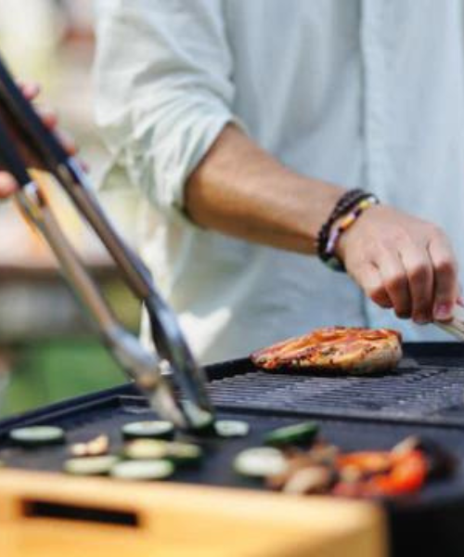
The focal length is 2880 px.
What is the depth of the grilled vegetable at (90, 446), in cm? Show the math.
Edge pixels: (69, 453), (109, 440)
Actual size ≈ 3.2 cm
Size in pixels = √((109 - 69)² + (453 - 440)²) = 42 px
Depth = focal length × actual size / size in pixels = 2880 × 3.2 / 42 = 219.4 cm
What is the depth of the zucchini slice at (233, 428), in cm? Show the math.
Edge pixels: (214, 428), (249, 428)
Actual size ≈ 2.8 cm
Size in pixels = 249 - 214 = 35 px
Depth = focal length × actual size / size in pixels = 2880 × 2.8 / 35 = 230.4 cm
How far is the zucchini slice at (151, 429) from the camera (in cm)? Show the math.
Edge pixels: (121, 429), (174, 429)
Actual size ≈ 4.2 cm
Size in pixels = 174 - 121 = 53 px
Depth = focal length × actual size / size in pixels = 2880 × 4.2 / 53 = 228.2 cm
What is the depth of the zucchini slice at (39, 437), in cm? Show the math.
Edge pixels: (8, 437), (64, 434)
Actual size ≈ 4.5 cm
Size in pixels = √((64 - 8)² + (437 - 434)²) = 56 px
Depth = focal length × actual size / size in pixels = 2880 × 4.5 / 56 = 231.4 cm
